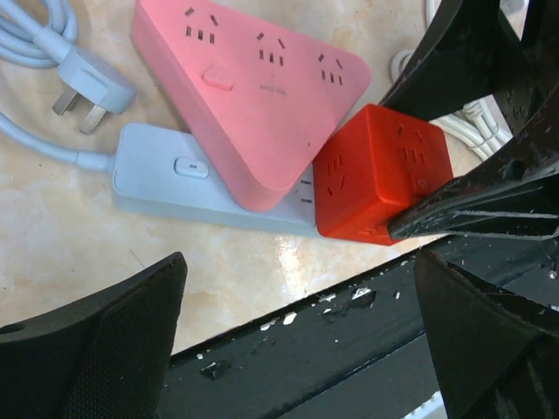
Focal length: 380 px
Q1. Looking from the camera, should the label 'the red plastic cube socket at <382, 161> is on the left of the pink triangular power strip at <264, 86>' be rejected?
A1. yes

Q2. In the camera's image, would moving the red plastic cube socket at <382, 161> straight to the right head it toward the pink triangular power strip at <264, 86>?
A2. no

